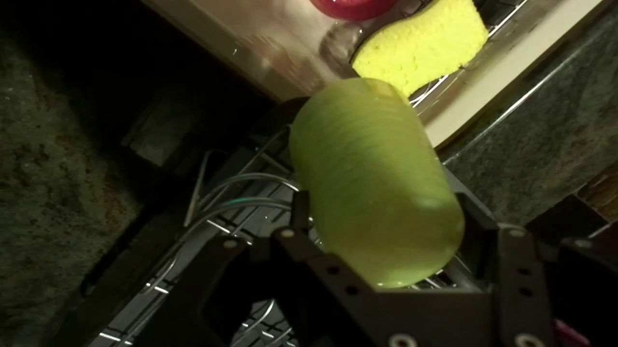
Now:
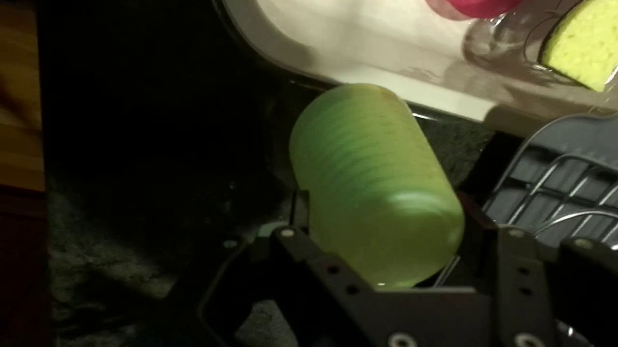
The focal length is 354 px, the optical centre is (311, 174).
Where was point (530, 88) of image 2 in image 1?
hidden
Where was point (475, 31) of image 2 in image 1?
[339, 32]
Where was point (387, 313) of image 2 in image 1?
on the gripper
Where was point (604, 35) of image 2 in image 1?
[404, 60]
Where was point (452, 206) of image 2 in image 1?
moved
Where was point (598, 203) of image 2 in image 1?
hidden
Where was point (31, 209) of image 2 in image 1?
out of view
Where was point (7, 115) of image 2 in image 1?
out of view
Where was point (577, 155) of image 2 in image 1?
hidden
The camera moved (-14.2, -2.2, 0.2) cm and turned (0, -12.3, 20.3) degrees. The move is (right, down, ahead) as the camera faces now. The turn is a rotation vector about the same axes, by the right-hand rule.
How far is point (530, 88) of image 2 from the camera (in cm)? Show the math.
Same point in image 1: hidden, so can't triangulate
Depth by eye ≈ 39.8 cm
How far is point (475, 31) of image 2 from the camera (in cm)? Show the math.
Same point in image 1: (339, 32)
Lens distortion: small
Corrected for the turn = (339, 32) rotated by (0, 12.3, -20.3) degrees = (363, 14)
Parallax in x = 363 − 475 = -112 px
Pixels from centre = 363 − 311 = 52 px
Depth = (focal length × move right − pixels from centre × move ahead) ÷ parallax = (354 × (-14.2) − 52 × 0.2) ÷ (-112) = (-5026.8 − 10.4) ÷ (-112) = -5037.2 ÷ (-112) = 45.0 cm
